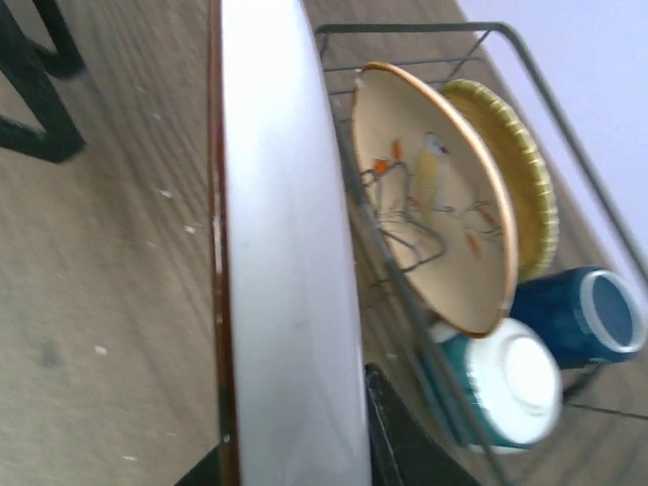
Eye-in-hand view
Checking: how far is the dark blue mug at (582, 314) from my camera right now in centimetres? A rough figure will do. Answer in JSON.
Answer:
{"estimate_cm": 32}
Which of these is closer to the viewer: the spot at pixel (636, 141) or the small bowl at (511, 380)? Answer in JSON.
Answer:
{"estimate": "small bowl at (511, 380)"}
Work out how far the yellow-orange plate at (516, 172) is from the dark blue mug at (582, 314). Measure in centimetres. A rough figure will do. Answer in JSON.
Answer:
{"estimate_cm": 14}
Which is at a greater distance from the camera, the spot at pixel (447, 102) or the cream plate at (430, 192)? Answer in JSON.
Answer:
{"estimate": "cream plate at (430, 192)"}
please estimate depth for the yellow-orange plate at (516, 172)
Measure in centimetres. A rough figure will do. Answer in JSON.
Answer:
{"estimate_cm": 28}
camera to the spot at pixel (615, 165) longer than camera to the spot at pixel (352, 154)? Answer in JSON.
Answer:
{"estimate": true}
